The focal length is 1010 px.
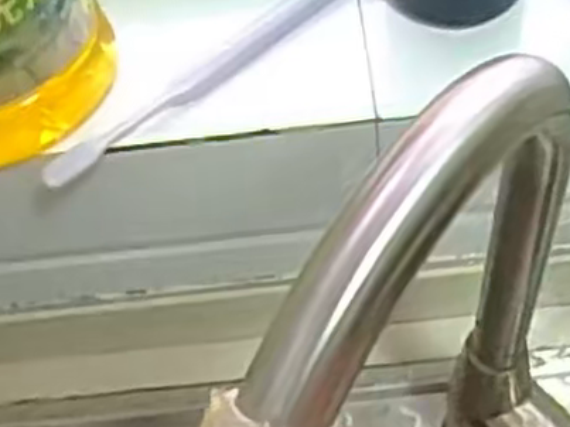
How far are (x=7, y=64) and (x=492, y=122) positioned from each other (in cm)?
25.0

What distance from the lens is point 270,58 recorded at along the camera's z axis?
0.502 m

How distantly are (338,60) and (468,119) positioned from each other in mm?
256

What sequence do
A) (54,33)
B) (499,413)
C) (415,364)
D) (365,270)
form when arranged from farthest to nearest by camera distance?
(415,364), (499,413), (54,33), (365,270)

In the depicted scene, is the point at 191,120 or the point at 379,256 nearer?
the point at 379,256

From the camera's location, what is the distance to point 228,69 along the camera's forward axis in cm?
49.7

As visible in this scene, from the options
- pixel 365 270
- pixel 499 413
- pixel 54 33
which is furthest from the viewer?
pixel 499 413

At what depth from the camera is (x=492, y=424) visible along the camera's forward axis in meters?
0.491

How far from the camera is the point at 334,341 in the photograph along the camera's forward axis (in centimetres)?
22.8

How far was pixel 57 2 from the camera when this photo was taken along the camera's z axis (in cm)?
43.4

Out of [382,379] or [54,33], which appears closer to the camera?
[54,33]

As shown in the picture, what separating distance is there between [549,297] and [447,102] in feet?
1.360

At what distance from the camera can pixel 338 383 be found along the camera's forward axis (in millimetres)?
231

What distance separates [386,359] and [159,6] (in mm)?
249

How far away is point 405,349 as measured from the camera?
24.04 inches

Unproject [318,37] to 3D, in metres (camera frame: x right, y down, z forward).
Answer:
(0.017, -0.088, 0.508)

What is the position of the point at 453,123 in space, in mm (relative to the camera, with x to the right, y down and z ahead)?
(41, -22, 248)

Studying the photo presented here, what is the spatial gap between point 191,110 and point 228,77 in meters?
0.028

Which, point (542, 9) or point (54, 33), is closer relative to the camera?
point (54, 33)

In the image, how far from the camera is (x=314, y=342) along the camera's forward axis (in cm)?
22.8

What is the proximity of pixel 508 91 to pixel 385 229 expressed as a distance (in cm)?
5.7

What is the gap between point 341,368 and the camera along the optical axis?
0.755ft

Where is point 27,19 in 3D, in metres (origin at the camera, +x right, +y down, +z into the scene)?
(-0.106, -0.080, 0.420)
